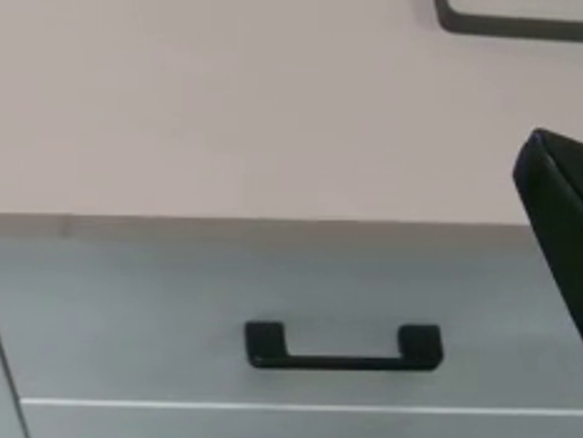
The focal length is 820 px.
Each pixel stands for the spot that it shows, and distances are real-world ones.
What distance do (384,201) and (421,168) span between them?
0.085ft

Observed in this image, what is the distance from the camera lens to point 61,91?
357 millimetres

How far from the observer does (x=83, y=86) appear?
361mm

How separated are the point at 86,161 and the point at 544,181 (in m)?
0.239

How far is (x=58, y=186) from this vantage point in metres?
0.323

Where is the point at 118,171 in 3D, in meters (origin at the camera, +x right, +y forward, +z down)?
(-0.072, 0.332, -0.020)

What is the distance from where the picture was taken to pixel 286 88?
0.377 metres

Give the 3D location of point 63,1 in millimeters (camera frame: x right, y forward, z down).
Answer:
(-114, 395, -109)

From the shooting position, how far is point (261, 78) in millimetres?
378

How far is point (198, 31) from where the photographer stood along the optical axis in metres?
0.394

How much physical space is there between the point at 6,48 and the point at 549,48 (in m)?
0.261

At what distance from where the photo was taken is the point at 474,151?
1.206ft

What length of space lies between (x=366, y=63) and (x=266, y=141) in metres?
0.071

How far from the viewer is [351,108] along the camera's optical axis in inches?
14.72

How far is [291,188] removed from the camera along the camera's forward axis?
339mm

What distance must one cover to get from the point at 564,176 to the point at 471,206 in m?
0.225

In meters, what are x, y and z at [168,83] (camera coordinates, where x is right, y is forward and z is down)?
(-0.056, 0.368, -0.062)

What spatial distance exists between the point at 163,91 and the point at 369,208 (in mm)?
106
